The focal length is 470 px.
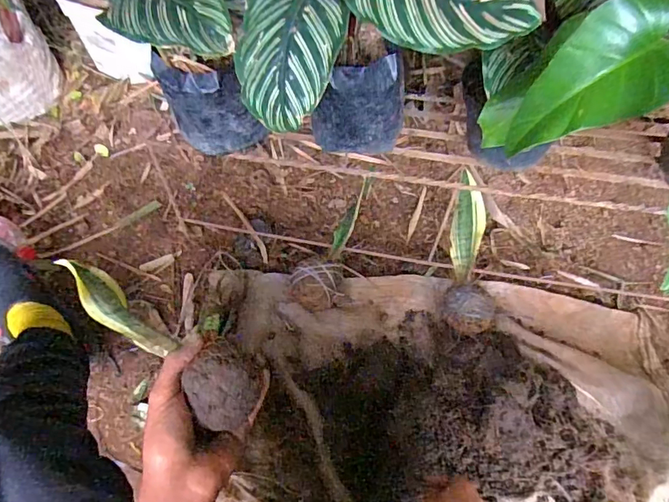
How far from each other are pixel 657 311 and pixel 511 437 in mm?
444

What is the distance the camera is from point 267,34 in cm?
50.3

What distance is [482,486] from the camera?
0.71 meters

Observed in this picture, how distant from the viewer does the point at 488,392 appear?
0.74 m

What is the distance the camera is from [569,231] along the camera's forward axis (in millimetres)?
1035

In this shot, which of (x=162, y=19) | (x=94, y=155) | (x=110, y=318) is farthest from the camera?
(x=94, y=155)

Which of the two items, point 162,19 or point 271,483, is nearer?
point 162,19

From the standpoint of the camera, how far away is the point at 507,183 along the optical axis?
1114 millimetres

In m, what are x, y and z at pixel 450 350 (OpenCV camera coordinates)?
(0.206, 0.177, 0.828)

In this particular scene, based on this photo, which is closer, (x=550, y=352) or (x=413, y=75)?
(x=550, y=352)

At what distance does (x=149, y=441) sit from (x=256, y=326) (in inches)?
20.31

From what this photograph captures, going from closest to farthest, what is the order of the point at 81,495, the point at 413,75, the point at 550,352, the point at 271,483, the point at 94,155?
1. the point at 81,495
2. the point at 271,483
3. the point at 550,352
4. the point at 94,155
5. the point at 413,75

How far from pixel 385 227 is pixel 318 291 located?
0.27 metres

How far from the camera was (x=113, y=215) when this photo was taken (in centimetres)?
104.7

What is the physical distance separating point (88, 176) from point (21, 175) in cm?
15.5

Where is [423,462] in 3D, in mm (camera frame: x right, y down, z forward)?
(138, 330, 725)

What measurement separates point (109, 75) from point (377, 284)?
0.97 meters

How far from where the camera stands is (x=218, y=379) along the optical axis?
37.3 centimetres

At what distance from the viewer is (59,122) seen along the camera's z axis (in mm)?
1220

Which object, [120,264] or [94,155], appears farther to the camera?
[94,155]

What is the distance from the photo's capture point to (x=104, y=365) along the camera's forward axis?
843 millimetres

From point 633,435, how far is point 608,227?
0.47 meters

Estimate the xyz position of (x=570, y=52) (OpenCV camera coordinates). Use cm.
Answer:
(22.7, -19.1, 44.8)
